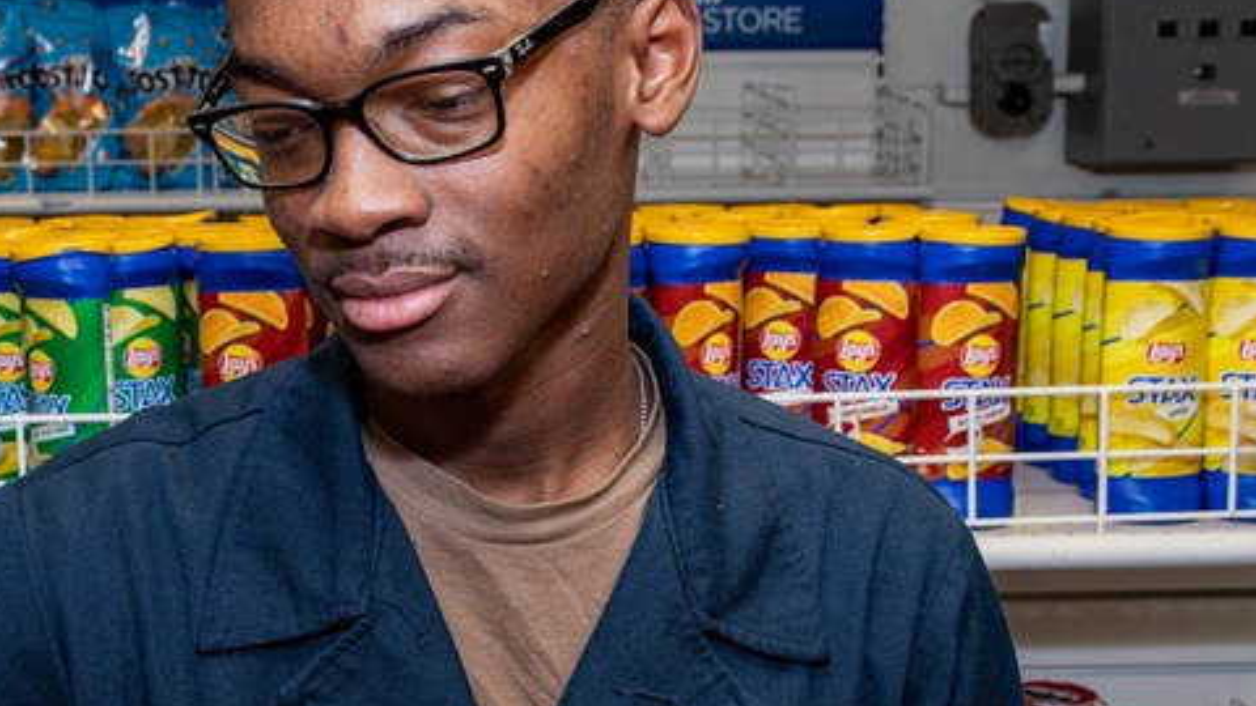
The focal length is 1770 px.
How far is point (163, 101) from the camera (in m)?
3.459
